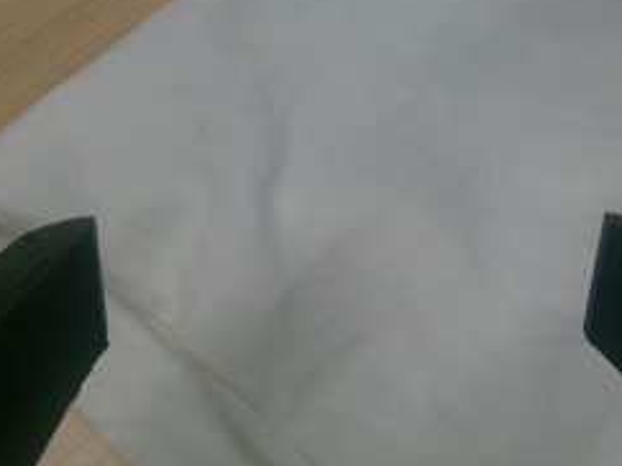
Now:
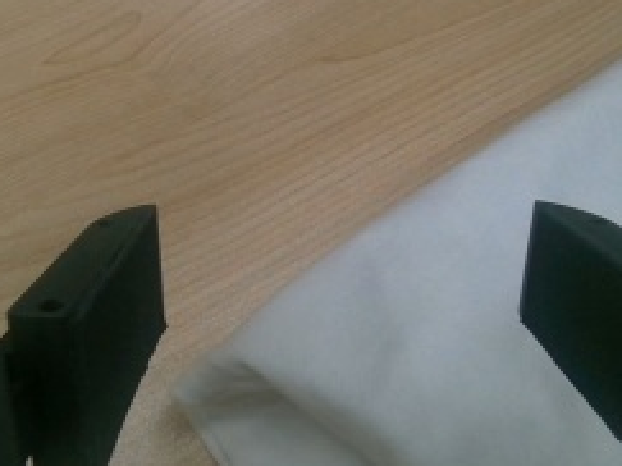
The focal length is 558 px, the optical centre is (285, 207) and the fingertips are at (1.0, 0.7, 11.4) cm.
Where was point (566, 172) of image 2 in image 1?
[238, 9]
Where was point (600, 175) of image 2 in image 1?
[271, 7]
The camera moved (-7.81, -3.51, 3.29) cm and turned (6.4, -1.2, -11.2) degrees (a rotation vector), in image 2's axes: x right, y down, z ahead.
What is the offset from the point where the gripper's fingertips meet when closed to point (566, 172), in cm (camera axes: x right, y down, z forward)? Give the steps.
In image 1: (238, 9)
Lens distortion: small
With the camera's turn undone = (238, 9) rotated by (-6.4, 1.2, 11.2) degrees = (283, 73)
Shift in x = 283 - 566 = -283 px
Pixels from centre = 283 - 285 = -2 px
Depth = (focal length * move right - pixels from centre * move ahead) / shift = (558 * (-7.81) - (-2) * 3.29) / (-283) = (-4357.98 - (-6.58)) / (-283) = -4351.4 / (-283) = 15.4 cm
Right of the camera = (x - centre x) * depth / focal length = (566 - 285) * 15.4 / 558 = 7.8 cm
Down from the camera = (y - centre y) * depth / focal length = (172 - 207) * 15.4 / 558 = -1.0 cm
From the fingertips = (right, down, depth) - fingertips = (7.8, -1.0, 15.4) - (1.0, 0.7, 11.4) = (6.8, -1.7, 4.0) cm
If I closed now, would that point be between the fingertips? no
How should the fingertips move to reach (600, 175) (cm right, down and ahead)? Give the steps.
In image 1: (271, 7)
Lens distortion: small
With the camera's turn undone = (271, 7) rotated by (-6.4, 1.2, 11.2) degrees = (315, 77)
Shift in x = 315 - 600 = -285 px
Pixels from centre = 315 - 285 = 30 px
Depth = (focal length * move right - pixels from centre * move ahead) / shift = (558 * (-7.81) - 30 * 3.29) / (-285) = (-4357.98 - 98.7) / (-285) = -4456.68 / (-285) = 15.6 cm
Right of the camera = (x - centre x) * depth / focal length = (600 - 285) * 15.6 / 558 = 8.8 cm
Down from the camera = (y - centre y) * depth / focal length = (175 - 207) * 15.6 / 558 = -0.9 cm
From the fingertips = (right, down, depth) - fingertips = (8.8, -0.9, 15.6) - (1.0, 0.7, 11.4) = (7.8, -1.6, 4.2) cm
If I closed now, would that point be between the fingertips? no
